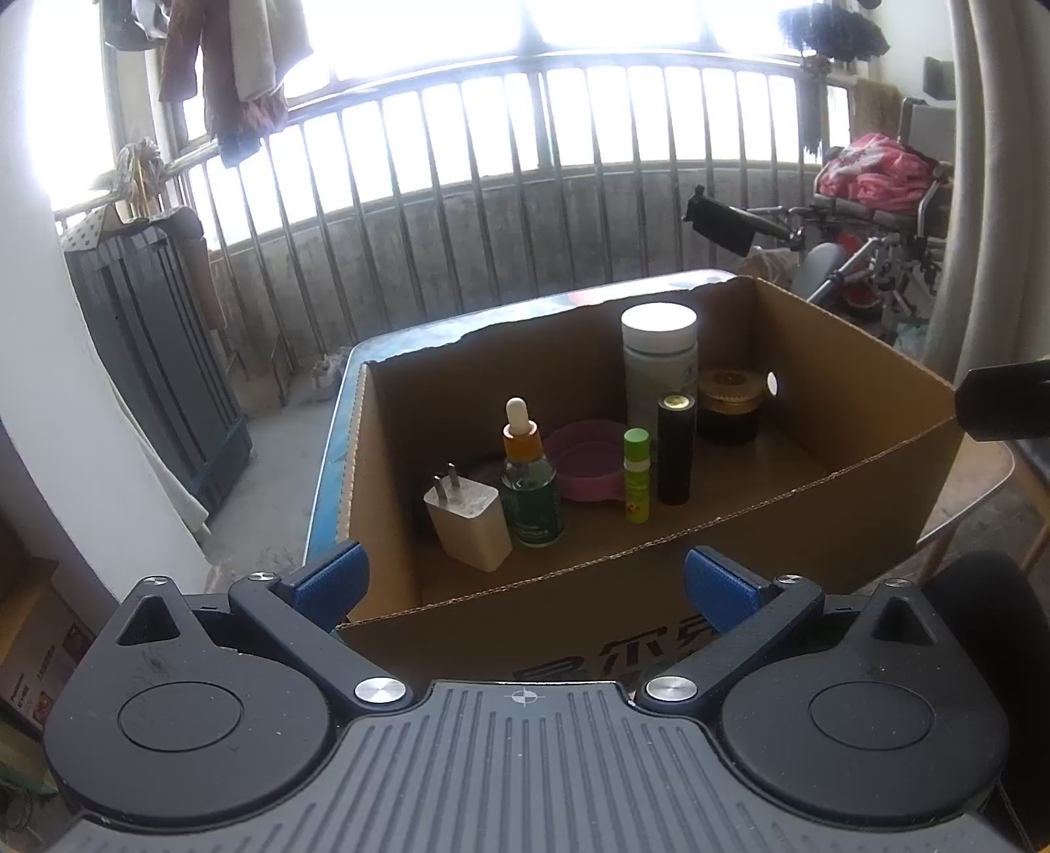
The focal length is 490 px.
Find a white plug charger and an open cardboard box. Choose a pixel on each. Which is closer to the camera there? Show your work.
White plug charger: at (468, 525), depth ≈ 27.0 cm
Open cardboard box: at (821, 486), depth ≈ 16.0 cm
Compare the depths: 16.0 < 27.0
Closer to the camera: open cardboard box
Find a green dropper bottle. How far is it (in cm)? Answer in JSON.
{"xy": [530, 489], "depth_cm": 27.7}
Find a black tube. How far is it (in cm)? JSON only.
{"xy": [676, 450], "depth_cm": 29.1}
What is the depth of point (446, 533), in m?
0.287
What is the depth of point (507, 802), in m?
0.039
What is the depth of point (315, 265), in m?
1.688
